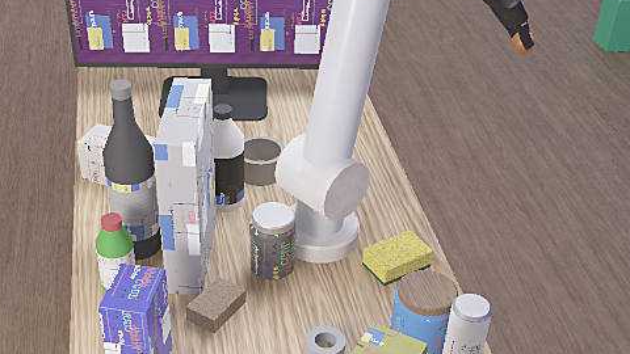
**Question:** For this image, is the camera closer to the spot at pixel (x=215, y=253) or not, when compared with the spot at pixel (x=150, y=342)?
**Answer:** no

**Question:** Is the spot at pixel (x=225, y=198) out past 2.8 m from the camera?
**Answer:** no

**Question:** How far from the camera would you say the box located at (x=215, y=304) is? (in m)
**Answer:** 1.27 m

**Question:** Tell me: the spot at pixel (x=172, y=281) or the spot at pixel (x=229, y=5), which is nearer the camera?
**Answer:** the spot at pixel (x=172, y=281)

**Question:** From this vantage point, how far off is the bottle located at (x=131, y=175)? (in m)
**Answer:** 1.29 m

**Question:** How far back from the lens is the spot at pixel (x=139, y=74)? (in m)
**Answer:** 1.89 m

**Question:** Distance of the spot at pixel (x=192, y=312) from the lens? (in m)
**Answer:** 1.27 m

